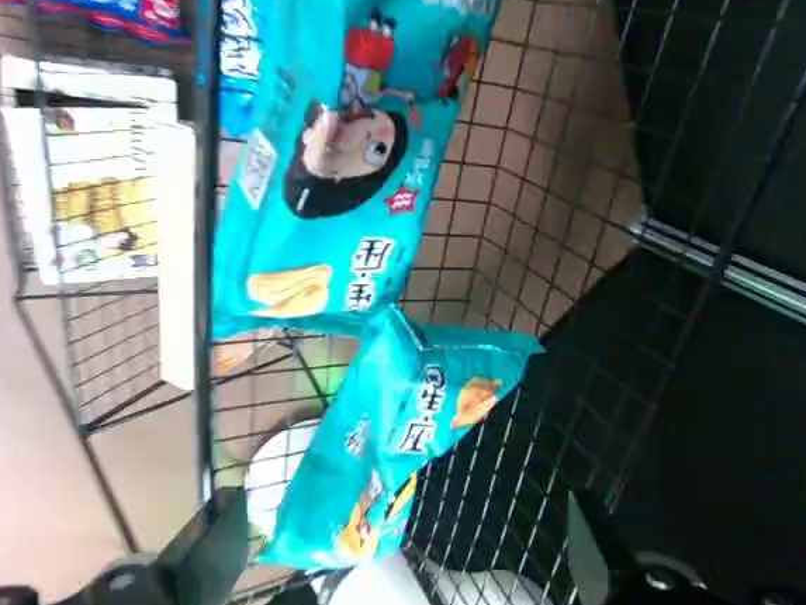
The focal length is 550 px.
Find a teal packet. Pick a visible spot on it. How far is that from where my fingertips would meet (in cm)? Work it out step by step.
Where the fingertips would meet: at (410, 493), depth ≈ 15.6 cm
Teal packet: at (369, 66), depth ≈ 17.8 cm
Ahead = object depth - fingertip depth = 17.8 - 15.6 = 2.2 cm
Right of the fingertips ≈ -1.5 cm
Down from the fingertips ≈ -13.2 cm
Straight-line distance = √(ahead² + right² + down²) = √(2.2² + (-1.5)² + (-13.2)²) = 13.5 cm
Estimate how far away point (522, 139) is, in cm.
70.1
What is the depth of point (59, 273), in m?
0.40
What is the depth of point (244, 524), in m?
0.14
